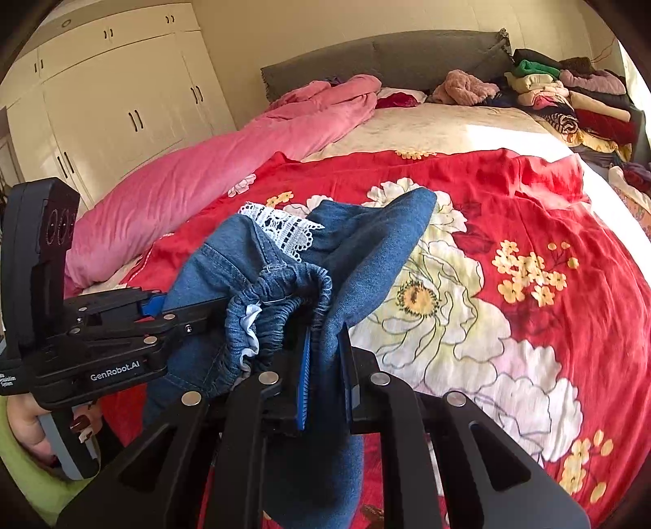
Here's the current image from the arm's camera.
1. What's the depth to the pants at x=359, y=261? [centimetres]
13.4 centimeters.
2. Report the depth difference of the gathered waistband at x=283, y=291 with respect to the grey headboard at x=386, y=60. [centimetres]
That's about -122.9 centimeters.
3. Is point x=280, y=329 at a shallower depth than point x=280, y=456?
no
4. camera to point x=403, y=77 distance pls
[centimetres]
Point x=403, y=77 sits about 137.7 centimeters away.
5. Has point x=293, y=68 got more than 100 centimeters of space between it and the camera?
yes
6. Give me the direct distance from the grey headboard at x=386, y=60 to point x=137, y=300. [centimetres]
~208.6 centimeters
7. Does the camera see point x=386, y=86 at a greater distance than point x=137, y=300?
yes
